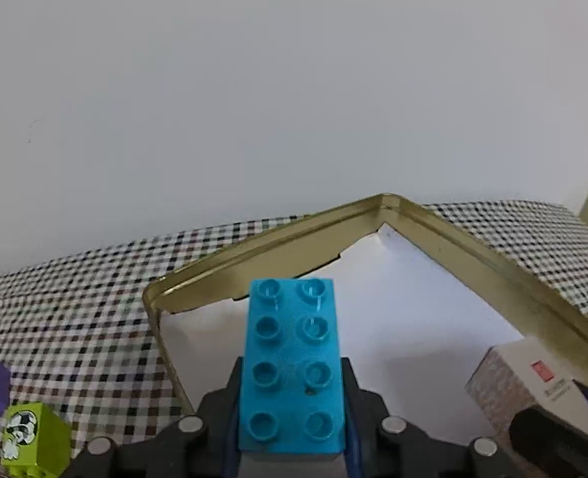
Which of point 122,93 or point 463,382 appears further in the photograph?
point 122,93

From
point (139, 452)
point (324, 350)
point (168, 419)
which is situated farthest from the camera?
point (168, 419)

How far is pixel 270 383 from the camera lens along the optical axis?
0.255 feet

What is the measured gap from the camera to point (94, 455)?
51mm

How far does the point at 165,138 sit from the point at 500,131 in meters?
0.365

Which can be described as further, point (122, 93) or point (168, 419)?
point (122, 93)

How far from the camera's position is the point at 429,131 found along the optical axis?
28.9 centimetres

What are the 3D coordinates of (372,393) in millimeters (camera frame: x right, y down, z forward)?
(24, 47, 84)

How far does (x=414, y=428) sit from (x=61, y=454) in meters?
0.174

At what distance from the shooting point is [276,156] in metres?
0.281

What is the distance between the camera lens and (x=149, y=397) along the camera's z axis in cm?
14.3

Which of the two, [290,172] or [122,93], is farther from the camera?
[290,172]

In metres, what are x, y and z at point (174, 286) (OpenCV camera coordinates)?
(-0.065, 0.024, 0.156)

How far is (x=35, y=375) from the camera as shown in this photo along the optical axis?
14.4 cm

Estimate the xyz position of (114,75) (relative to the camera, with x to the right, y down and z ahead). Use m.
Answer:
(-0.150, -0.148, 0.207)

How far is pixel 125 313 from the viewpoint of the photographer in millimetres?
197

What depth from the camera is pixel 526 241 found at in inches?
10.79

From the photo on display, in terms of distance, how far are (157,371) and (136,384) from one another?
0.62 inches

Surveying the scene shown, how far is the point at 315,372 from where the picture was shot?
0.270 feet

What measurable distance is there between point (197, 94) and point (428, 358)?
0.858 ft

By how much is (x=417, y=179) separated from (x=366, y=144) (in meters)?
0.077

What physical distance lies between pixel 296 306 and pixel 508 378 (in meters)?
0.083

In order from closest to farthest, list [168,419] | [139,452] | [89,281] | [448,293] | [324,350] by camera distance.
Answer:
[139,452] → [324,350] → [168,419] → [448,293] → [89,281]
